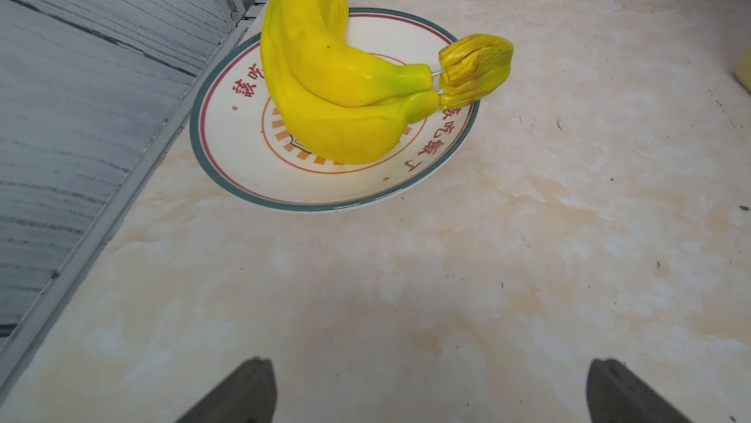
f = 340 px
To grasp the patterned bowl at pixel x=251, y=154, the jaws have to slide left.
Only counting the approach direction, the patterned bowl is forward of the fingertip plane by 13.9 cm.
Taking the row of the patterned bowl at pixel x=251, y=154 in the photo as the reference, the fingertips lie below it.
